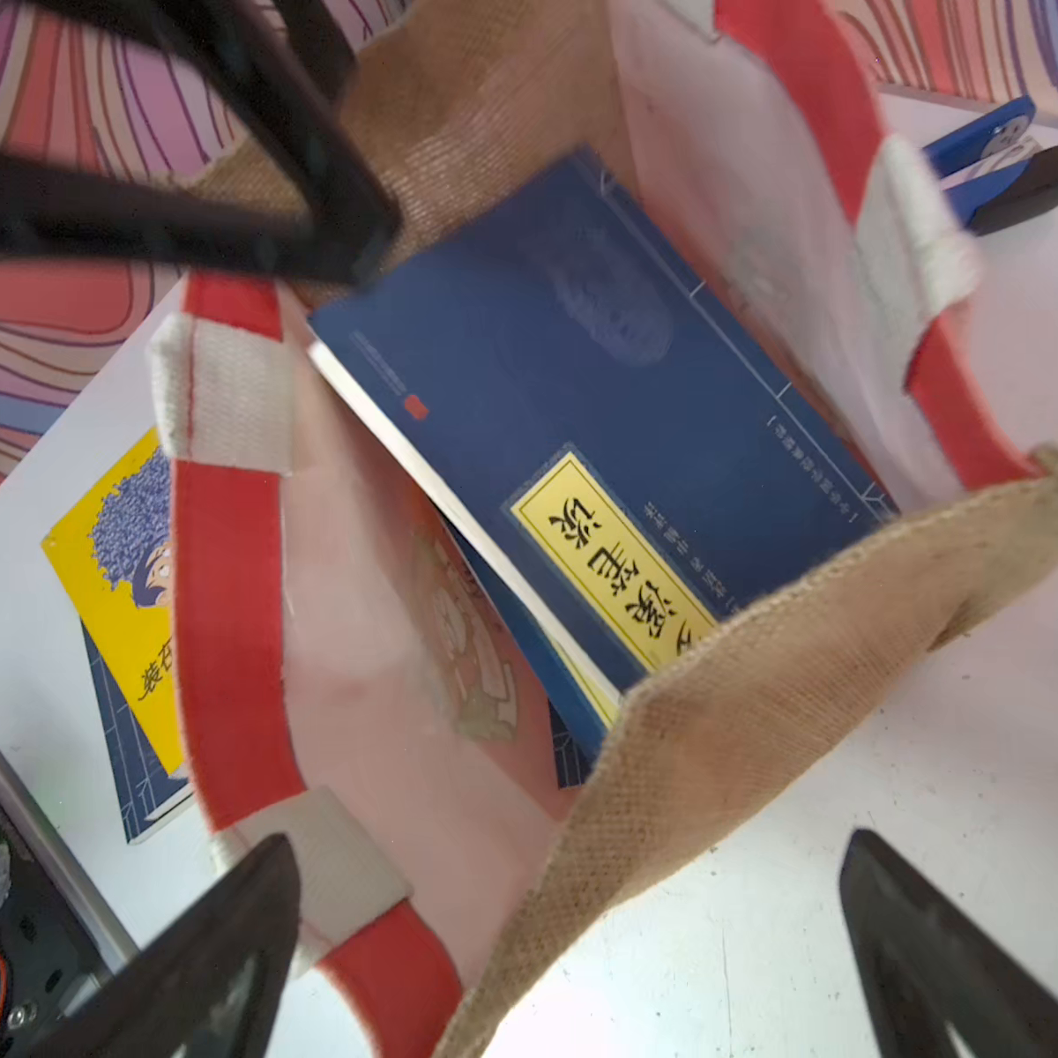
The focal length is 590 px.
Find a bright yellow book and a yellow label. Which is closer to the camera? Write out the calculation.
Bright yellow book: at (105, 545), depth: about 40.6 cm
Yellow label: at (593, 541), depth: about 19.8 cm
Comparison: 19.8 < 40.6
Answer: yellow label
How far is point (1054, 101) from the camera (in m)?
0.42
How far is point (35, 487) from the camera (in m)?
0.48
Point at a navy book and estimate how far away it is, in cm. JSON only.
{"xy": [587, 413], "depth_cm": 20.8}
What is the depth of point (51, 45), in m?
0.46
